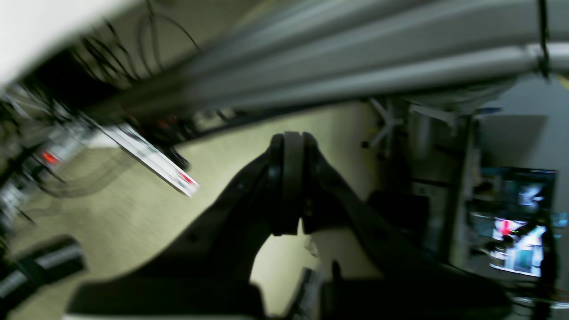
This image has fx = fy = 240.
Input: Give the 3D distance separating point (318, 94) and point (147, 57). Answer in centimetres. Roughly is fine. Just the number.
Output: 85
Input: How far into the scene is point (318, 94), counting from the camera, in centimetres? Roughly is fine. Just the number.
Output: 20
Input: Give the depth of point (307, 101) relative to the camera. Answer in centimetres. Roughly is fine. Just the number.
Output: 21
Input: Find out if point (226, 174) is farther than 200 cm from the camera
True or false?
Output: False.
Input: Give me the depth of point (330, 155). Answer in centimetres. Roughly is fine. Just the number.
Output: 177
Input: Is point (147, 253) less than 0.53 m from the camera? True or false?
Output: False.
